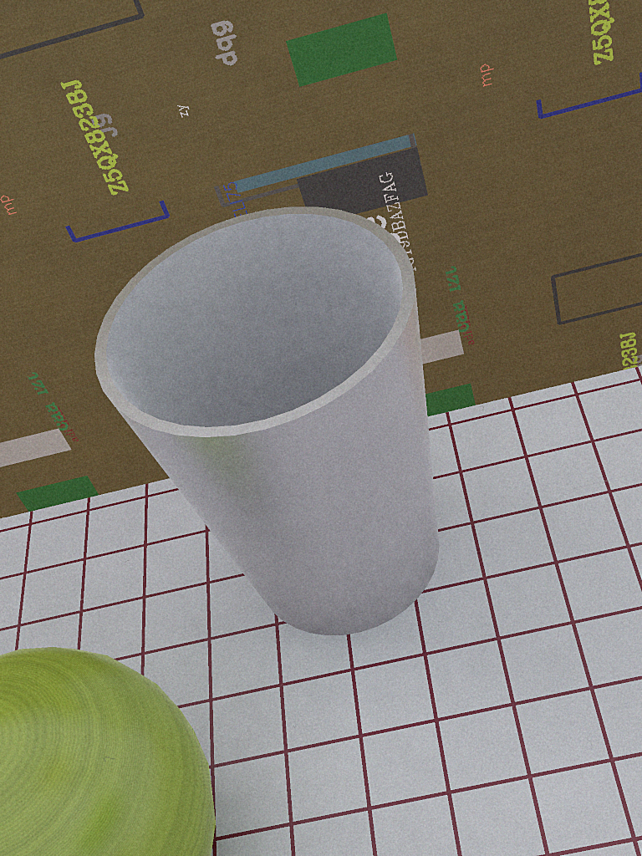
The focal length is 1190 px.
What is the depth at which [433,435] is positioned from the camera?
382mm

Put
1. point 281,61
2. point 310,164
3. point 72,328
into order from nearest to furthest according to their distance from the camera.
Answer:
point 281,61, point 310,164, point 72,328

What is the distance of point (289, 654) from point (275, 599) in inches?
0.75

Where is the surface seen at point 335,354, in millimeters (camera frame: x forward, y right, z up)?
(338, 4, 21)

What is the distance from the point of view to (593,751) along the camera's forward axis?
297mm

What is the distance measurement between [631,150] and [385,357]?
1.678 feet

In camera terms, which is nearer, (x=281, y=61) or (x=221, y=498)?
(x=221, y=498)

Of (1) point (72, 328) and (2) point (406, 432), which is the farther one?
(1) point (72, 328)

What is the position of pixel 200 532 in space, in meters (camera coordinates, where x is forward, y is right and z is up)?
(0.379, -0.039, -0.033)

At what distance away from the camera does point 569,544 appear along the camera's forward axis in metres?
0.34

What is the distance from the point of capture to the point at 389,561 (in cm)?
31.7

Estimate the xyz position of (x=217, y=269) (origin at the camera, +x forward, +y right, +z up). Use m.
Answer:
(0.320, -0.028, 0.043)

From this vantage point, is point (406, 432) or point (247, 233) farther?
point (247, 233)

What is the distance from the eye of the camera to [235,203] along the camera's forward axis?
72.4cm

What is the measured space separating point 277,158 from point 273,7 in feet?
0.31

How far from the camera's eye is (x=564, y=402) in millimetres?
377

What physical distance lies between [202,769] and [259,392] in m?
0.11

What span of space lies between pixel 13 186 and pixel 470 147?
272mm

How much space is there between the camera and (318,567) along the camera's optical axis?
0.31 metres

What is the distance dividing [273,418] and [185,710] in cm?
11.4

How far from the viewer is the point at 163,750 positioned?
264 mm

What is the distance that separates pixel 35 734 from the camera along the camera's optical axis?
0.832 ft

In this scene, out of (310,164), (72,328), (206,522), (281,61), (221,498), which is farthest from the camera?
(72,328)
